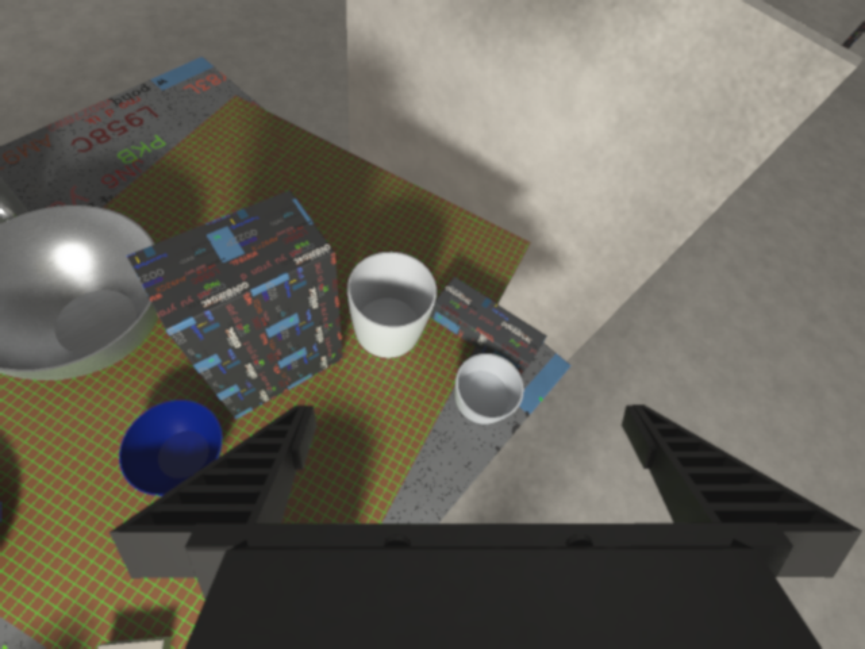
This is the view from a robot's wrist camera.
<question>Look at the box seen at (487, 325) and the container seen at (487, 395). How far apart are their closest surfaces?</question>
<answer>about 0.010 metres</answer>
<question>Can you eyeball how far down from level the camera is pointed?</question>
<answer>about 62 deg</answer>
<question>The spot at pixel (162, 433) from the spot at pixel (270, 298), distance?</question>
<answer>about 0.209 metres</answer>
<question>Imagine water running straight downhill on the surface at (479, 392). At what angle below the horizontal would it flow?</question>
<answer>about 0 deg</answer>
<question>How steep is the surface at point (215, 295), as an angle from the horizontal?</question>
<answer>about 0 deg</answer>
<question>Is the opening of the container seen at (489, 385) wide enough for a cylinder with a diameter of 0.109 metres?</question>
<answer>nope</answer>
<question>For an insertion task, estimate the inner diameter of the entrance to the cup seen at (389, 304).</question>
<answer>about 0.080 metres</answer>
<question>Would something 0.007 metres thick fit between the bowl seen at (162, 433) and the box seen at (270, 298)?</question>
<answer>yep</answer>
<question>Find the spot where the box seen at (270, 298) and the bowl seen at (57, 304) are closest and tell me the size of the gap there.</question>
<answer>about 0.037 metres</answer>
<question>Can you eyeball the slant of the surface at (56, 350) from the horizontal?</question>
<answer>about 35 deg</answer>
